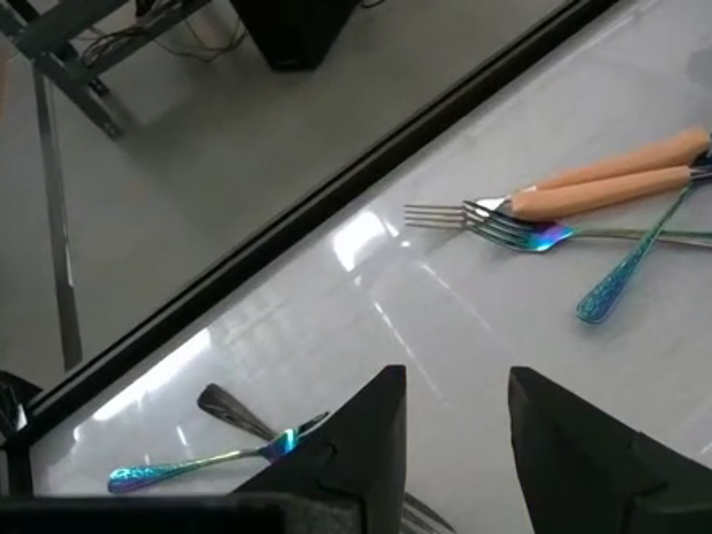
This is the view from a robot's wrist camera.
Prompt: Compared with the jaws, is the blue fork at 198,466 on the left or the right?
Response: Left for the blue fork at 198,466.

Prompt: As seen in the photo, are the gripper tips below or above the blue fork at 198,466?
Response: In the photo, the gripper tips are above the blue fork at 198,466.

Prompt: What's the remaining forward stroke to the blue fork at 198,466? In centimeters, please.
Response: Roughly 17.7 centimeters ahead of the tips.

